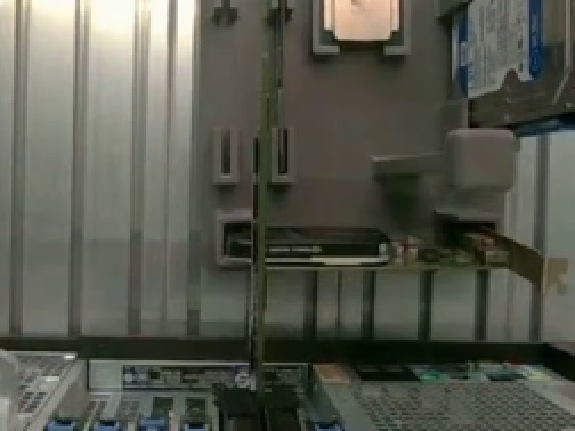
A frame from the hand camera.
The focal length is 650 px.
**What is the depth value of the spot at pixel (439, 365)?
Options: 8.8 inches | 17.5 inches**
17.5 inches

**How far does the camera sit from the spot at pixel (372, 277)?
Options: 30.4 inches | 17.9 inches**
17.9 inches

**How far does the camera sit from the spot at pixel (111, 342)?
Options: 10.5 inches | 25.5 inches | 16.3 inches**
16.3 inches

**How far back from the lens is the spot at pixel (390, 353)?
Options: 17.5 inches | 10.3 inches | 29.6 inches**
17.5 inches

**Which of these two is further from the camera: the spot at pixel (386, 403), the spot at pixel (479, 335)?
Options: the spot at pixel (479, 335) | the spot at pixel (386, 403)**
the spot at pixel (479, 335)

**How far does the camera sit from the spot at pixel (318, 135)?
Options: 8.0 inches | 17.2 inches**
17.2 inches

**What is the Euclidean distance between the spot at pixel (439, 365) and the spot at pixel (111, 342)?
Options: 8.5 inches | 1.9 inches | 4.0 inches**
8.5 inches

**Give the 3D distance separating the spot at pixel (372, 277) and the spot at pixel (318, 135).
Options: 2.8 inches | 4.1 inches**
4.1 inches

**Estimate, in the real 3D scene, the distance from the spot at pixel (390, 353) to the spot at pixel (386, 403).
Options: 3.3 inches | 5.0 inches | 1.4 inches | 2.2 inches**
3.3 inches

